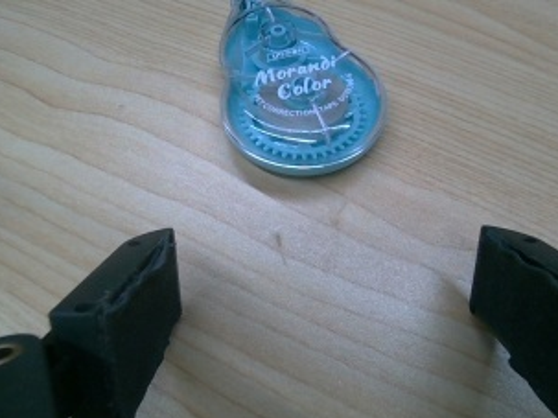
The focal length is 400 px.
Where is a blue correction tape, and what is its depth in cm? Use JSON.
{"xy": [302, 96], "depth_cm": 11.9}
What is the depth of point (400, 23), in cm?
16.2
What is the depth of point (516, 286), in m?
0.08
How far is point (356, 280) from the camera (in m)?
0.11
